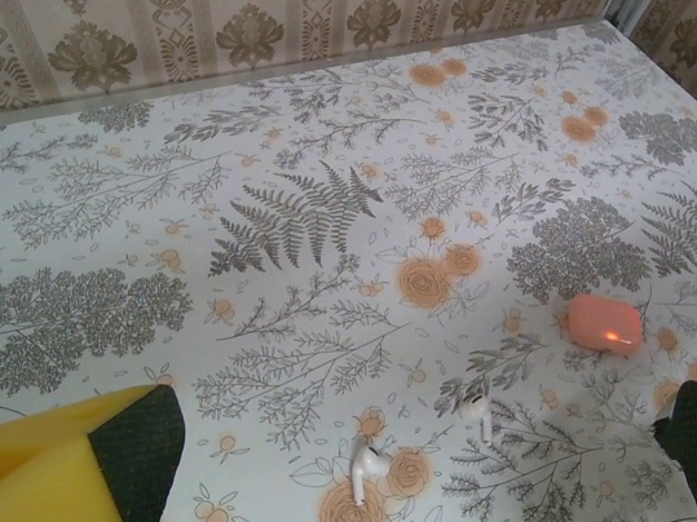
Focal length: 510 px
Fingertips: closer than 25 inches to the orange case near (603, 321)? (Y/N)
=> Y
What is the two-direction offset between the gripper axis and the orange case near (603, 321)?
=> 5.7 inches to the right, then 6.7 inches down
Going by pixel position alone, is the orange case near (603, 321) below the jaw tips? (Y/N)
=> N
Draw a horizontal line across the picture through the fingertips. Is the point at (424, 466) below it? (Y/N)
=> Y
